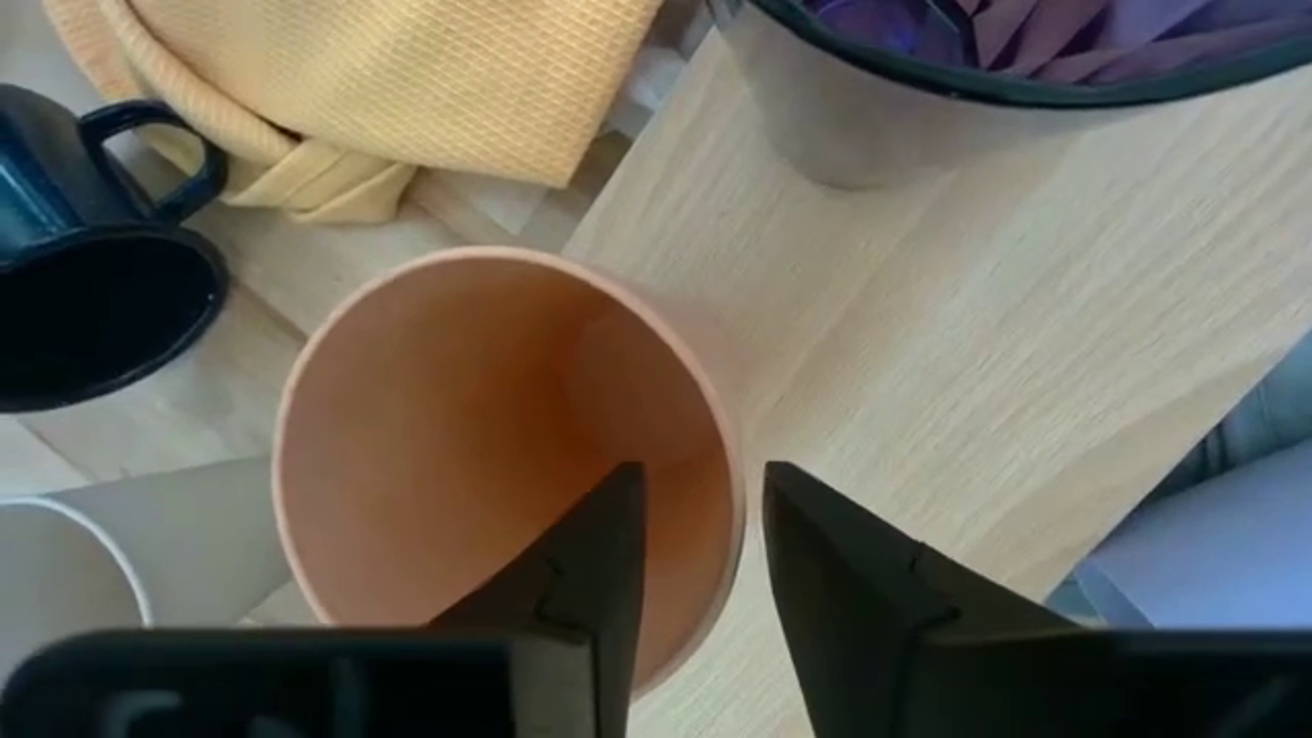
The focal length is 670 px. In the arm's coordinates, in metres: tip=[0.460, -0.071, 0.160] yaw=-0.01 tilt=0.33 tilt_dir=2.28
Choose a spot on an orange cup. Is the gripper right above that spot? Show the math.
Orange cup: pixel (495, 378)
Going straight down, the gripper lands at: (759, 392)
Offset right in the image: about -0.060 m
Offset up in the image: about 0.011 m
Image right, in the arm's axes = (cos(yaw), sin(yaw)) = (cos(-0.01), sin(-0.01)) = (1.000, -0.010)
Image up, in the arm's axes = (-sin(yaw), cos(yaw)) = (0.010, 1.000)
Move = offset right * image right + offset up * image up = -0.060 * (1.000, -0.010) + 0.011 * (0.010, 1.000) = (-0.060, 0.012) m
Target = tip + move = (0.460, -0.071) + (-0.060, 0.012) = (0.400, -0.059) m
Length of the move = sqrt((-0.060)^2 + 0.012^2) = 0.061 m
Lined up (within 0.02 m)? 0.061 >= 0.02, so no
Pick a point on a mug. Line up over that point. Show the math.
Mug: pixel (111, 275)
Going straight down, the gripper lands at: (759, 392)
Offset right in the image: about -0.264 m
Offset up in the image: about 0.039 m
Image right, in the arm's axes = (cos(yaw), sin(yaw)) = (cos(-0.01), sin(-0.01)) = (1.000, -0.010)
Image up, in the arm's axes = (-sin(yaw), cos(yaw)) = (0.010, 1.000)
Move = offset right * image right + offset up * image up = -0.264 * (1.000, -0.010) + 0.039 * (0.010, 1.000) = (-0.264, 0.042) m
Target = tip + move = (0.460, -0.071) + (-0.264, 0.042) = (0.196, -0.029) m
Length of the move = sqrt((-0.264)^2 + 0.042^2) = 0.267 m
Lined up already (within 0.02 m)? 0.267 >= 0.02, so no
